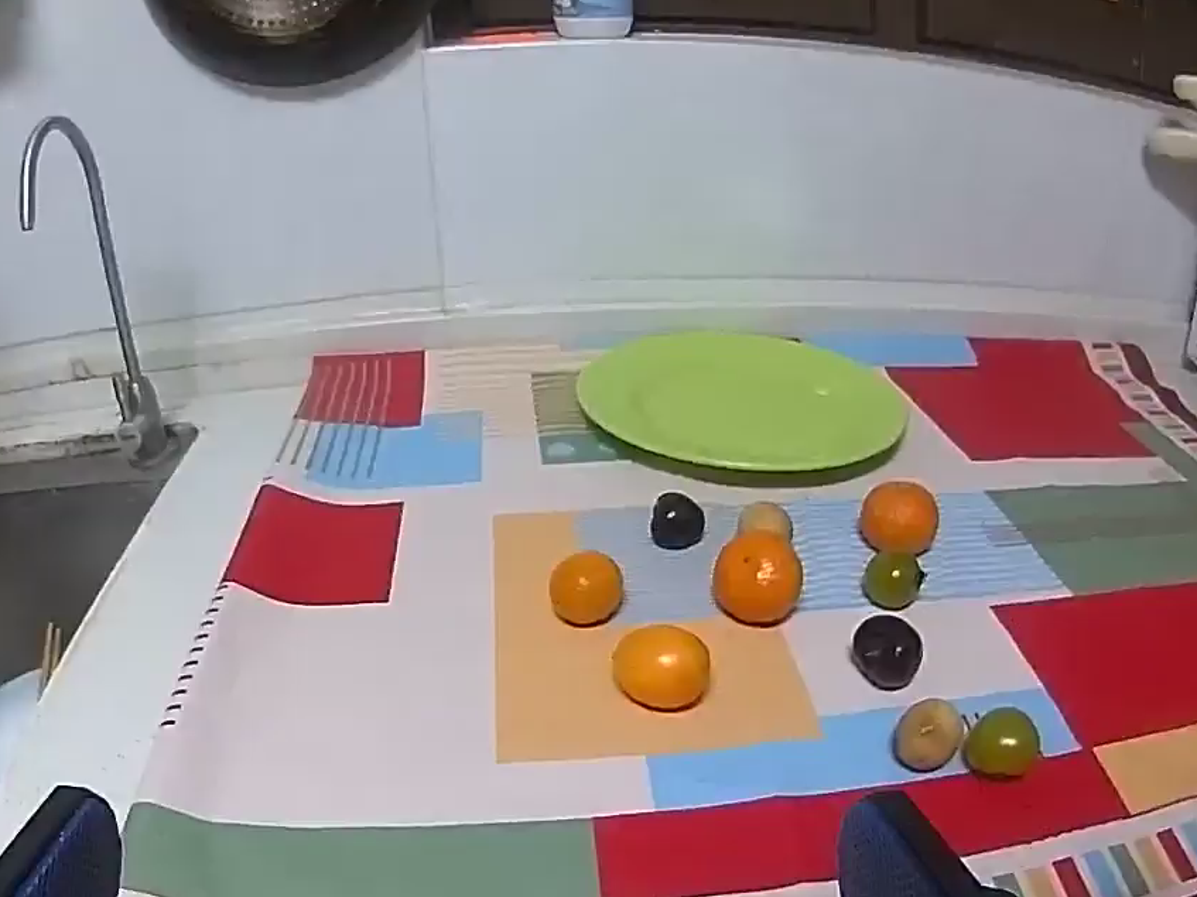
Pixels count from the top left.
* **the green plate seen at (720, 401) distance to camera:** 568 mm
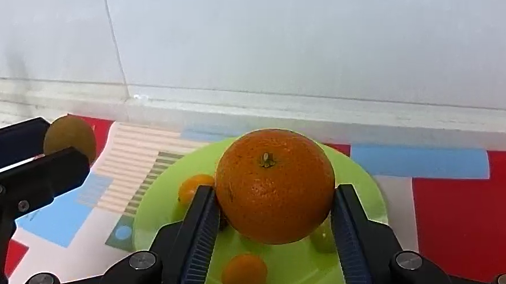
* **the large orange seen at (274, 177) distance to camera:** 104 mm
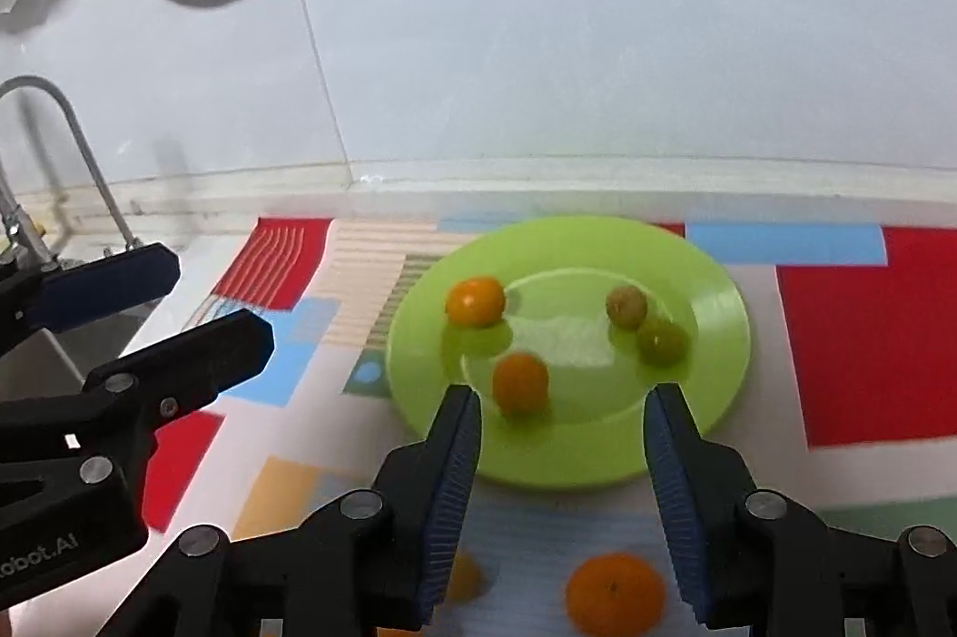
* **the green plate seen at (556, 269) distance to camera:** 390 mm
